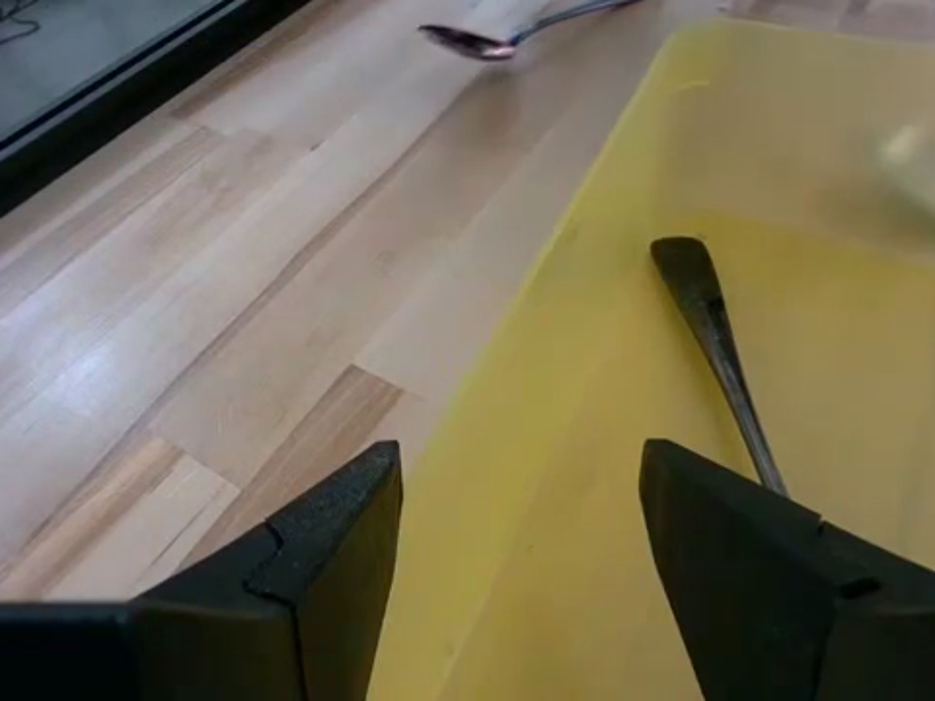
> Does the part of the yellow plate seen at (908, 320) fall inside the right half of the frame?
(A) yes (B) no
A
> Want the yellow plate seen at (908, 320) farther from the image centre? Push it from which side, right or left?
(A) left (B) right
A
